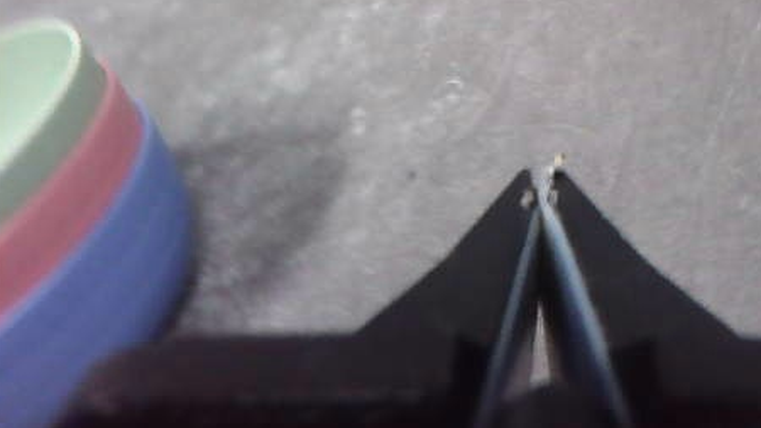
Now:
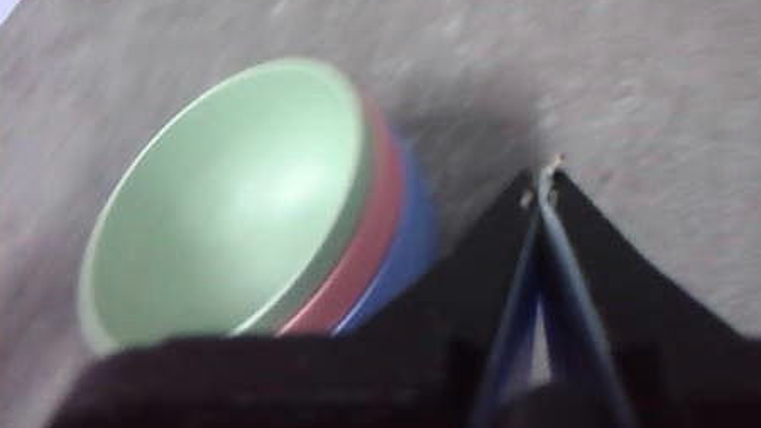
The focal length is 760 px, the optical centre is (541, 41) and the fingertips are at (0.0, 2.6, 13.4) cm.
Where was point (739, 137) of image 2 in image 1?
[561, 117]
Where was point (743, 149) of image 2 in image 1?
[563, 127]
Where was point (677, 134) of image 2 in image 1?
[495, 123]
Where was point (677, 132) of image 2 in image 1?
[495, 122]
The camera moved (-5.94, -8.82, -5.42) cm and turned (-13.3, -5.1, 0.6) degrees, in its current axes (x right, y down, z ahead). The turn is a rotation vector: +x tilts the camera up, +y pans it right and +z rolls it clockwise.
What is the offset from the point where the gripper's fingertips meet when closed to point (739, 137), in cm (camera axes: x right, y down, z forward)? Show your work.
Match in image 1: (561, 117)
Lens distortion: small
Corrected for the turn = (561, 117) rotated by (13.3, 5.1, -0.6) degrees = (629, -61)
Parallax in y = -61 − 137 = -198 px
Pixels from centre = -61 − 41 = -102 px
Depth = (focal length × move down − pixels from centre × move ahead) / parallax = (760 × (-8.82) − (-102) × (-5.42)) / (-198) = (-6703.2 − 552.84) / (-198) = -7256.04 / (-198) = 36.6 cm
Right of the camera = (x − centre x) × depth / focal length = (739 − 541) × 36.6 / 760 = 9.5 cm
Down from the camera = (y − centre y) × depth / focal length = (137 − 41) × 36.6 / 760 = 4.6 cm
From the fingertips = (right, down, depth) − fingertips = (9.5, 4.6, 36.6) − (0.0, 2.6, 13.4) = (9.5, 2.0, 23.2) cm
Between the fingers? no
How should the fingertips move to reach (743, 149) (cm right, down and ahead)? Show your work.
Match in image 1: (563, 127)
Lens distortion: small
Corrected for the turn = (563, 127) rotated by (13.3, 5.1, -0.6) degrees = (631, -51)
Parallax in y = -51 − 149 = -200 px
Pixels from centre = -51 − 41 = -92 px
Depth = (focal length × move down − pixels from centre × move ahead) / parallax = (760 × (-8.82) − (-92) × (-5.42)) / (-200) = (-6703.2 − 498.64) / (-200) = -7201.84 / (-200) = 36.0 cm
Right of the camera = (x − centre x) × depth / focal length = (743 − 541) × 36.0 / 760 = 9.6 cm
Down from the camera = (y − centre y) × depth / focal length = (149 − 41) × 36.0 / 760 = 5.1 cm
From the fingertips = (right, down, depth) − fingertips = (9.6, 5.1, 36.0) − (0.0, 2.6, 13.4) = (9.6, 2.5, 22.6) cm
Between the fingers? no
